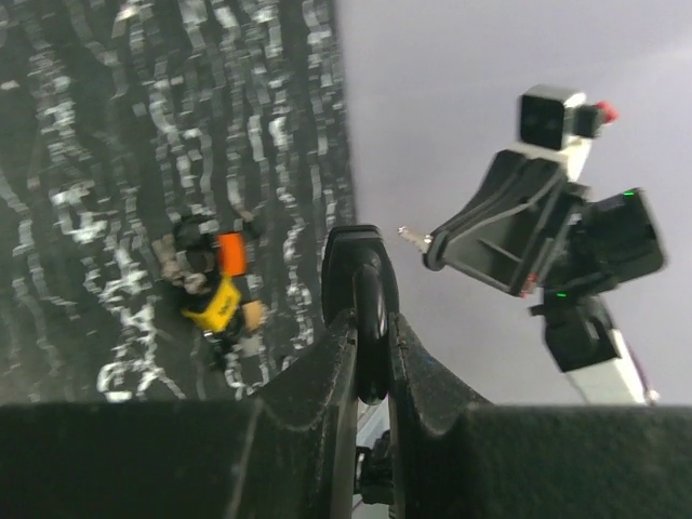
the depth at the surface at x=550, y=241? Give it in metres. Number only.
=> 0.331
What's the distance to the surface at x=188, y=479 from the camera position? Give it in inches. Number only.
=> 1.2
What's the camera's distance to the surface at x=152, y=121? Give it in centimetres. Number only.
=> 41.5
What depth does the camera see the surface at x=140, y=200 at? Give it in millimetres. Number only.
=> 399
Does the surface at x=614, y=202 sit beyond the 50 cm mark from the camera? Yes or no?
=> No
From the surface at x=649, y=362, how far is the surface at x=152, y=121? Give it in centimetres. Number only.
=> 77.8
